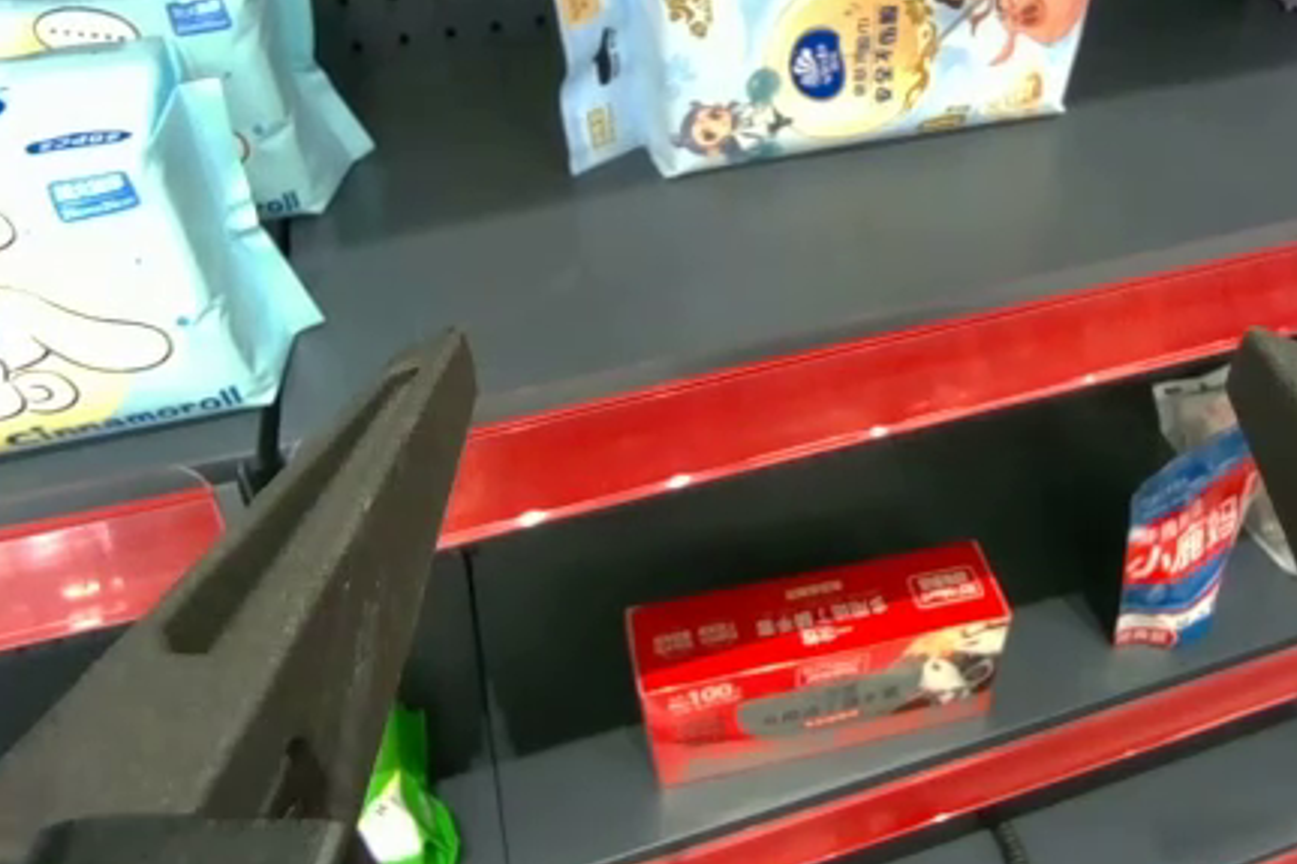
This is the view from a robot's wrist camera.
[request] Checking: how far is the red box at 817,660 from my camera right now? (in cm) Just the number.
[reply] 61.4
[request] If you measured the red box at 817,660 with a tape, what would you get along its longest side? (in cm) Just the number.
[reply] 23.4
